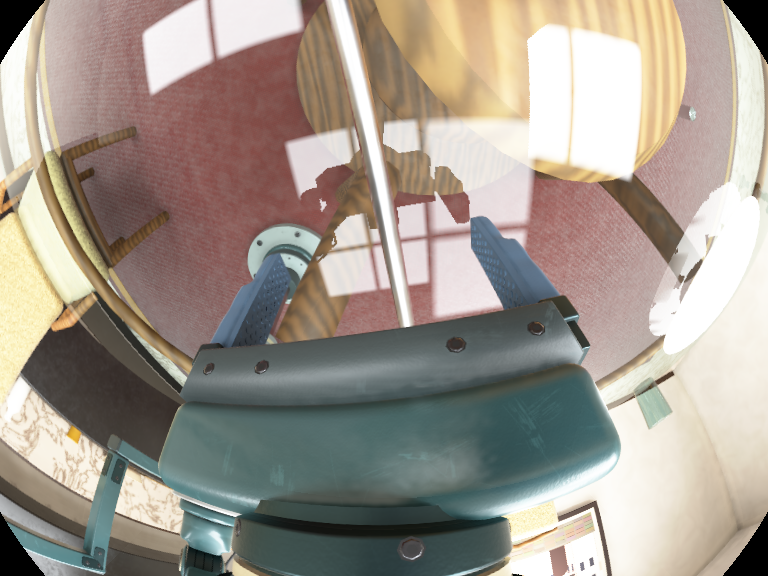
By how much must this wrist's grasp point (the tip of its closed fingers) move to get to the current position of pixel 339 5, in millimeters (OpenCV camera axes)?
(-15, -109, -78)

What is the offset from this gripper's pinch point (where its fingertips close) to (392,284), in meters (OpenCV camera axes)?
(0.011, 0.020, 0.024)

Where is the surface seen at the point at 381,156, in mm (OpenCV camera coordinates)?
(-1, -67, 125)

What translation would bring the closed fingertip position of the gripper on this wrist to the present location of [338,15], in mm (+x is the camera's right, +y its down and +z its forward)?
(-16, -104, -74)

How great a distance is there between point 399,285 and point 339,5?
167 mm

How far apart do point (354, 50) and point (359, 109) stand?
3.1 cm

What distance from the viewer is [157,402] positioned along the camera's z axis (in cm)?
143.9

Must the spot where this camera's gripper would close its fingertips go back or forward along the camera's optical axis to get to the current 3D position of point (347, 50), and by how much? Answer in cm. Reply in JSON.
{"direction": "back", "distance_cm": 6.2}

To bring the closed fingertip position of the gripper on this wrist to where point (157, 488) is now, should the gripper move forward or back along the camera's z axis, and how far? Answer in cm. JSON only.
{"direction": "forward", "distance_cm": 113.5}

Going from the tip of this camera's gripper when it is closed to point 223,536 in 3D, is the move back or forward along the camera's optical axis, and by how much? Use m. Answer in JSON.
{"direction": "forward", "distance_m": 0.134}

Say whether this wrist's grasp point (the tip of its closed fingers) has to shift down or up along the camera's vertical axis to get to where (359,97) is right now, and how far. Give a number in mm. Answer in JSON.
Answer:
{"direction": "up", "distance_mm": 68}

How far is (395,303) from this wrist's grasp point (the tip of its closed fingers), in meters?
0.051

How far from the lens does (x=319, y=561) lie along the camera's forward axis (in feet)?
0.072

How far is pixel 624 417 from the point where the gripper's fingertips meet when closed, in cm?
399.4

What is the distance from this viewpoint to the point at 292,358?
0.066 m

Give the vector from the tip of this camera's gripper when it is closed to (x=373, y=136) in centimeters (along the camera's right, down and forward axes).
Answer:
(0.0, -5.2, -3.3)

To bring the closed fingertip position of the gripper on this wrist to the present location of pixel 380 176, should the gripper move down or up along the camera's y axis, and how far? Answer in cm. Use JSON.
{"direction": "up", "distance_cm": 3.5}

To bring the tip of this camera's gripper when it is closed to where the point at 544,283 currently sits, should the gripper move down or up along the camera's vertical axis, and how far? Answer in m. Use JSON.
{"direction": "down", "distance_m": 0.021}

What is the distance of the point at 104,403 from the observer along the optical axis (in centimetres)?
95.1
